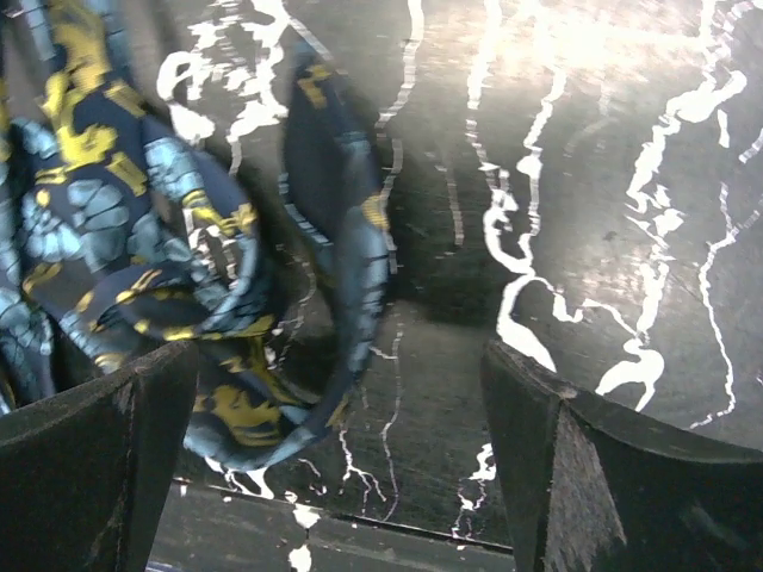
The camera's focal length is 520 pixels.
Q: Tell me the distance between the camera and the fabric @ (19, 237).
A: The camera is 238 millimeters from the fabric @ (19, 237).
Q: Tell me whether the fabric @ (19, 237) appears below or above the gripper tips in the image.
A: The fabric @ (19, 237) appears above the gripper tips in the image.
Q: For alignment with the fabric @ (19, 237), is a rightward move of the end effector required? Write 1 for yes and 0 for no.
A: 0
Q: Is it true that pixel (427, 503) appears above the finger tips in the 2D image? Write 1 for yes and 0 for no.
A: 0.
